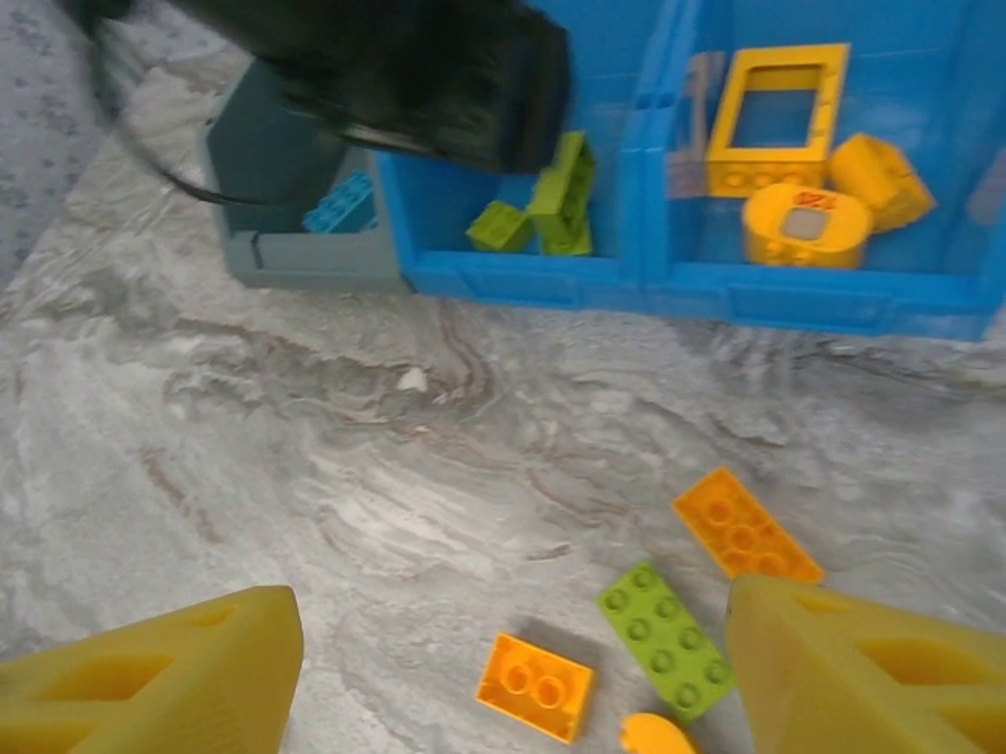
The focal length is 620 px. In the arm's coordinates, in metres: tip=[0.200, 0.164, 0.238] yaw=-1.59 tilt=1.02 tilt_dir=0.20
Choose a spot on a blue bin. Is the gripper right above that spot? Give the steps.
Blue bin: at (519, 280)
Where the gripper would land: (680, 691)
Gap right in the picture ~ -0.052 m
Gap up in the picture ~ 0.212 m
Picture right, in the arm's axes = (cos(yaw), sin(yaw)) = (cos(-1.59), sin(-1.59)) = (-0.019, -1.000)
Picture up, in the arm's axes = (-sin(yaw), cos(yaw)) = (1.000, -0.019)
Move = gap right * picture right + gap up * picture up = -0.052 * (-0.019, -1.000) + 0.212 * (1.000, -0.019) = (0.213, 0.048) m
Goal = tip + move = (0.200, 0.164) + (0.213, 0.048) = (0.413, 0.212) m
Length of the move = sqrt(0.213**2 + 0.048**2) = 0.218 m
Lined up (within 0.02 m)? 0.218 >= 0.02, so no
